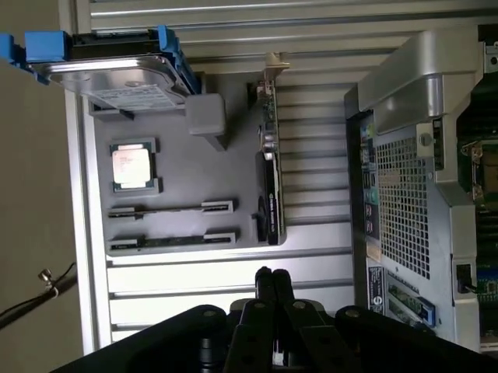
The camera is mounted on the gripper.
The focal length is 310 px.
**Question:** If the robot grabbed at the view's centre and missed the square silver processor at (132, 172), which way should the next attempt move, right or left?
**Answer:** left

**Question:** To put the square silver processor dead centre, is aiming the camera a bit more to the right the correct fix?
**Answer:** no

